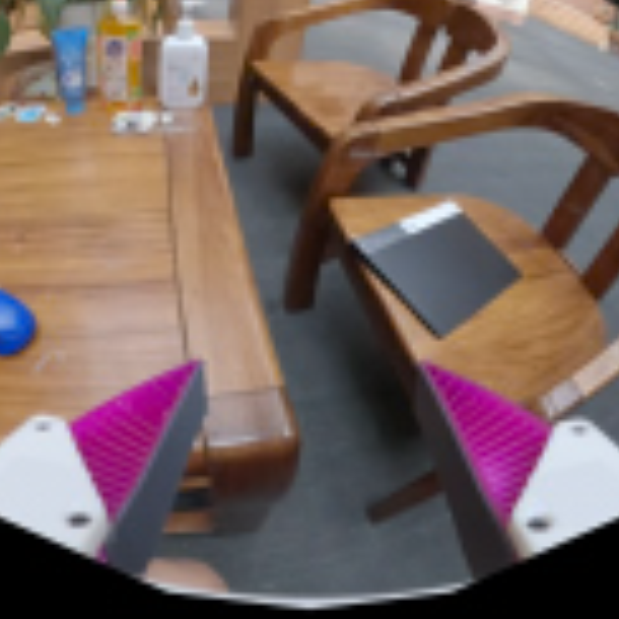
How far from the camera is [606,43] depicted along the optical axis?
519.8cm

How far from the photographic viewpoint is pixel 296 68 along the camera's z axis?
129.1 centimetres

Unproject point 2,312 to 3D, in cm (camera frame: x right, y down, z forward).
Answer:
(-30.1, 2.1, 36.3)

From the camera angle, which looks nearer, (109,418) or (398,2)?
(109,418)

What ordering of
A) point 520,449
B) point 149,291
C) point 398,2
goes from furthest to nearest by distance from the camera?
point 398,2 → point 149,291 → point 520,449

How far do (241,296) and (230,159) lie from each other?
4.117 feet

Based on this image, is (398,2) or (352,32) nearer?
(398,2)

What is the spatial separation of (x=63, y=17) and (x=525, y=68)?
3679 millimetres

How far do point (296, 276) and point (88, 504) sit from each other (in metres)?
1.026

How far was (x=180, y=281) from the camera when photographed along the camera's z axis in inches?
18.81

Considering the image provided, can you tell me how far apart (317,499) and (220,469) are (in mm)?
572

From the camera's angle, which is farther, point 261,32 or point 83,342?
point 261,32

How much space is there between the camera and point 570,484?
0.260ft

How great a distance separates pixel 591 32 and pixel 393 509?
7733 millimetres

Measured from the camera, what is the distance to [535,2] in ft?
15.810

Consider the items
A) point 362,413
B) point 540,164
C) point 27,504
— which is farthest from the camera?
point 540,164

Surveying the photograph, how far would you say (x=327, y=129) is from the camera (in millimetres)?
1057

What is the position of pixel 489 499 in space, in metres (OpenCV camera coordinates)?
(0.037, 0.042, 0.082)

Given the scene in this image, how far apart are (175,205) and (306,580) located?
0.740 metres

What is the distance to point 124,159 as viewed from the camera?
598 mm

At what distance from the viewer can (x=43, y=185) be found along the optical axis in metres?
0.530

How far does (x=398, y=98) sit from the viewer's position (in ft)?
2.991

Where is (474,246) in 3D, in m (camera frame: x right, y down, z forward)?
(0.338, -0.119, 0.862)
